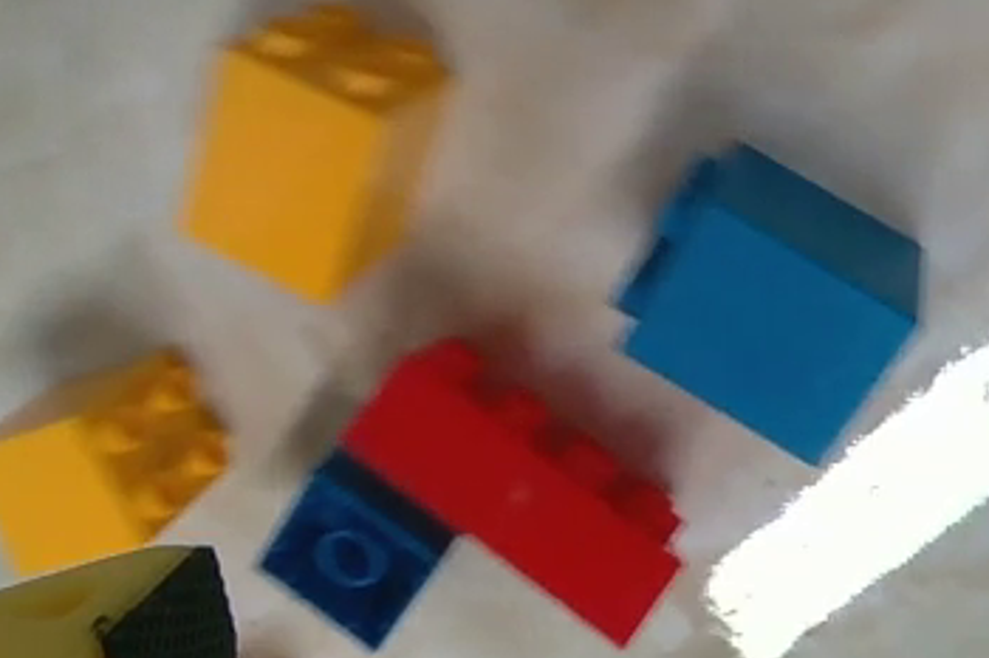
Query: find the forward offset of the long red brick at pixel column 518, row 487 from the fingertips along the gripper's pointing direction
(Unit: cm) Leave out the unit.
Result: 8.6
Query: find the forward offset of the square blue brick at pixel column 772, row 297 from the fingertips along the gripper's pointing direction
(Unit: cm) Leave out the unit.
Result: 7.9
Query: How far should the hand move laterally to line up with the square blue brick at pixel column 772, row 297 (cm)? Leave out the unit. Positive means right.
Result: 2.2
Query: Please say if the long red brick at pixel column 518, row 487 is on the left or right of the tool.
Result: left
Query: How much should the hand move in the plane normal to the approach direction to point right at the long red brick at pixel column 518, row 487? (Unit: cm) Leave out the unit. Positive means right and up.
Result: [-2.0, -6.3]
